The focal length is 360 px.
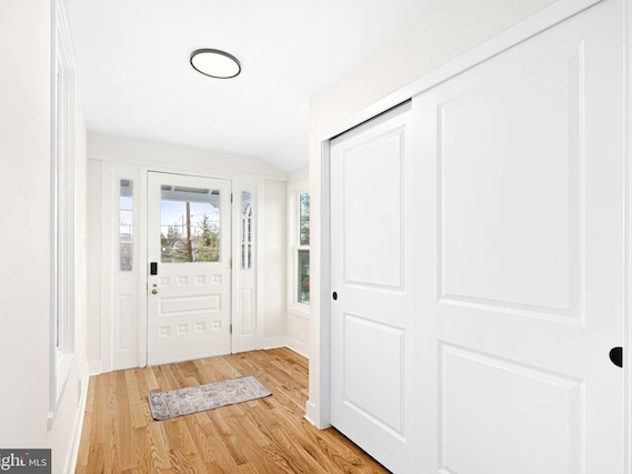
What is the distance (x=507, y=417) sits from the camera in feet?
4.47

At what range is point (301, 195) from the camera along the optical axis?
4.46 metres

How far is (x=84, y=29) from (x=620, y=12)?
237 centimetres

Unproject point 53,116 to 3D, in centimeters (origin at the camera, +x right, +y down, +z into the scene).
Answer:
(-103, -48, 146)

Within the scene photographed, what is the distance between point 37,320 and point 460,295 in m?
1.56

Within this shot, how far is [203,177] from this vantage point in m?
4.17

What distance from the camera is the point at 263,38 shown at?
79.9 inches

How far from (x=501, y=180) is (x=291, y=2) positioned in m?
1.29

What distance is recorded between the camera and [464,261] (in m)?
1.54

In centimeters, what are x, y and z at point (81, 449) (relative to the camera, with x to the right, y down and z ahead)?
(-143, 130, 227)

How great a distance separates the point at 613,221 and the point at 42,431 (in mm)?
1942

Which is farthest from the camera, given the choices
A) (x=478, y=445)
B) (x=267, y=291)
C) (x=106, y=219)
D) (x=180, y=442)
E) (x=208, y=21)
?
(x=267, y=291)

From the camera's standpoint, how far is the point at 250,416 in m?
2.67

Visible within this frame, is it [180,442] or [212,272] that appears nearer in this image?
[180,442]

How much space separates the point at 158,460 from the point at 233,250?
8.00 feet

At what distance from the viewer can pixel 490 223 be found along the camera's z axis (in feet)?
4.71

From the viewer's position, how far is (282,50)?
2.15 m

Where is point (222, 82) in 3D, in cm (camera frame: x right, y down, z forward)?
(-66, -109, 258)

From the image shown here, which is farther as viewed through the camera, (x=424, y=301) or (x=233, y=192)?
(x=233, y=192)

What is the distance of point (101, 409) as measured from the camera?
9.26ft

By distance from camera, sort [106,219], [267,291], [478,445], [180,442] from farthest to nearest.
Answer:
1. [267,291]
2. [106,219]
3. [180,442]
4. [478,445]

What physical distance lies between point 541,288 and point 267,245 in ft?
11.6
